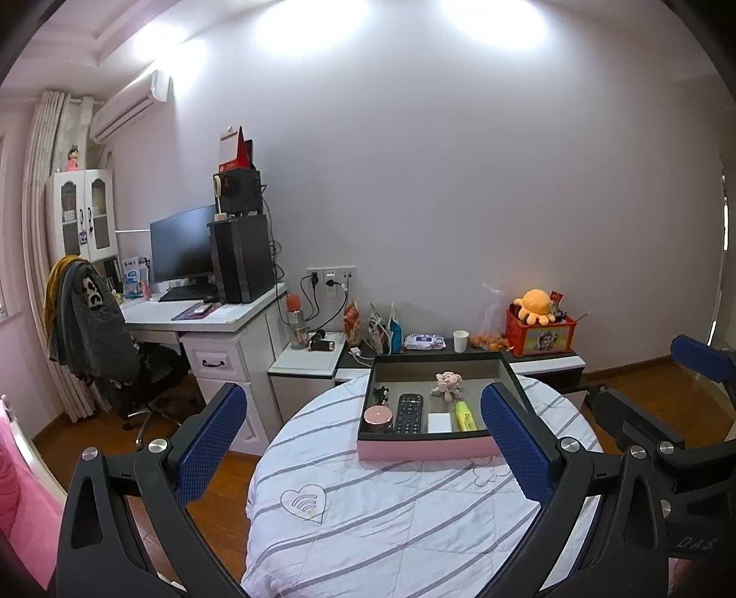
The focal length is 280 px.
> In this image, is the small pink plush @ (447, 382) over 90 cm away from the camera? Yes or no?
no
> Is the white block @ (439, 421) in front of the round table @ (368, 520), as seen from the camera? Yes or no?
no
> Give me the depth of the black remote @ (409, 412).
46.0 cm
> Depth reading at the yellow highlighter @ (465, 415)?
43.2 cm
